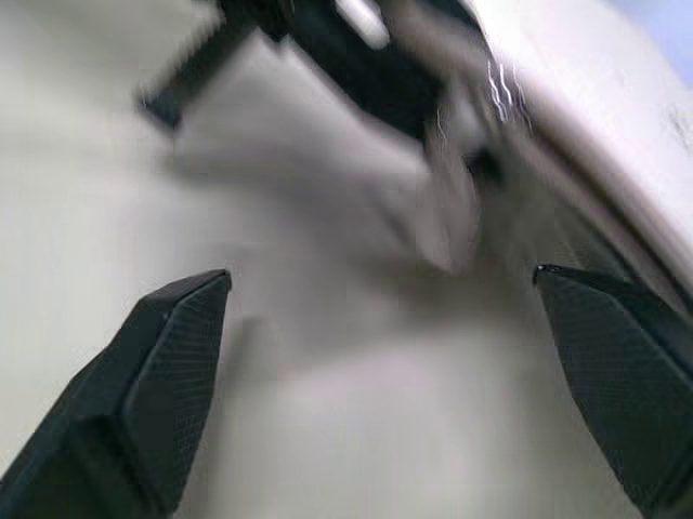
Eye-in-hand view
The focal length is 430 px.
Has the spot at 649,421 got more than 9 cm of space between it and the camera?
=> no
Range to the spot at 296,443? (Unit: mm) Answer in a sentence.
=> In camera coordinates, the spot at 296,443 has a depth of 99 mm.
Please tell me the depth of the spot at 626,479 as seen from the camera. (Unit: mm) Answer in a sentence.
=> The spot at 626,479 sits 69 mm from the camera.
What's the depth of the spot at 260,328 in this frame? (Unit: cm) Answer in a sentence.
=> Relative to the camera, the spot at 260,328 sits at a depth of 11.3 cm.
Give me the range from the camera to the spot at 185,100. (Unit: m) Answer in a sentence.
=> The estimated depth of the spot at 185,100 from the camera is 0.125 m.
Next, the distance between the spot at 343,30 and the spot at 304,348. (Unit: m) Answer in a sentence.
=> Going straight from the spot at 343,30 to the spot at 304,348 covers 0.087 m.
